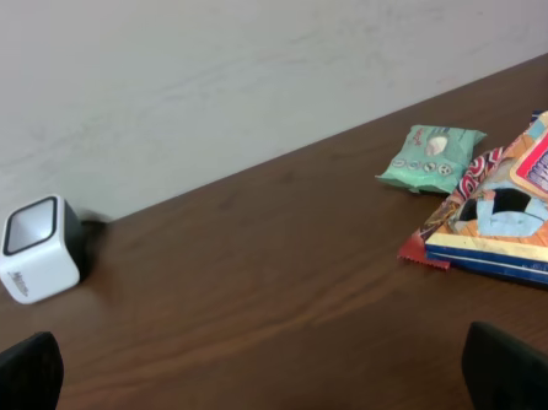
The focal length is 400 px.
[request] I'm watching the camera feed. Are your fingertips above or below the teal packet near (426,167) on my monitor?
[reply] below
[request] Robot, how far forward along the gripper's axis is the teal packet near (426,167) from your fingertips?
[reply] 31.6 cm
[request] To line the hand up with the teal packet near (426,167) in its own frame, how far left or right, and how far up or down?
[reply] right: 17.3 cm and down: 4.8 cm
